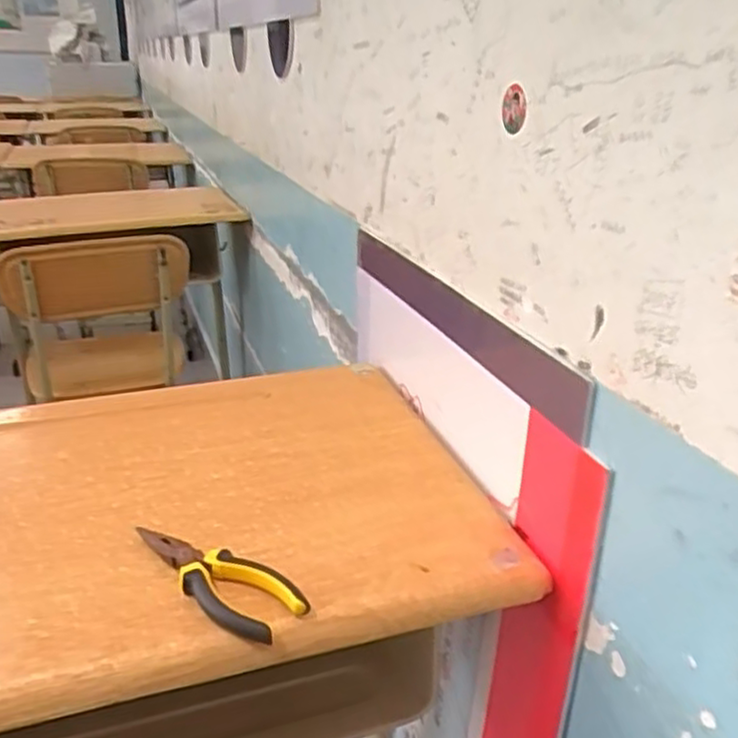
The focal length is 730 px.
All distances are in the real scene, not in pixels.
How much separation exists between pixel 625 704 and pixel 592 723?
5.7cm

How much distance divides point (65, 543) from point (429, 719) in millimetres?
498

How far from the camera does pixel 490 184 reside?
62.5 cm

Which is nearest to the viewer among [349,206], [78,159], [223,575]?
[223,575]

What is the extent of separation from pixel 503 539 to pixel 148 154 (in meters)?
2.406

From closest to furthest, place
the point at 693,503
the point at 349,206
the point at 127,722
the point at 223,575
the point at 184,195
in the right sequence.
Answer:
the point at 693,503 → the point at 223,575 → the point at 127,722 → the point at 349,206 → the point at 184,195

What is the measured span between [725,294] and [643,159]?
102 mm

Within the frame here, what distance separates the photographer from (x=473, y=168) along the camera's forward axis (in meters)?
0.649

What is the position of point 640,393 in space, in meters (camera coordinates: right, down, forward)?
(0.170, 0.016, 0.458)

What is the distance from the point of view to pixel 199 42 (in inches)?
91.67

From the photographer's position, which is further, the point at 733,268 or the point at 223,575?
the point at 223,575

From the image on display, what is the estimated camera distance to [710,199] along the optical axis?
0.384 meters

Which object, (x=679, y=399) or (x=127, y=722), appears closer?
(x=679, y=399)

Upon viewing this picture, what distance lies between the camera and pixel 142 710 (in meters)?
0.636

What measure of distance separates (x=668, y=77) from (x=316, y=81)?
77.4 centimetres

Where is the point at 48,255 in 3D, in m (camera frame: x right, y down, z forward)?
(-0.602, -0.213, 1.372)

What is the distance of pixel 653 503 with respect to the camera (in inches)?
17.96

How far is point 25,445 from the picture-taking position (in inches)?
27.85

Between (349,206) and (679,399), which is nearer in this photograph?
(679,399)

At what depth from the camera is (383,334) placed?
0.945 m

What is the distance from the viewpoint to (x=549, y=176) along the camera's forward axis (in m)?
0.529

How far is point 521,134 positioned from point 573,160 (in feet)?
0.259

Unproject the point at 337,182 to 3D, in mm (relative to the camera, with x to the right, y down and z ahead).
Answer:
(-46, -271, 1061)
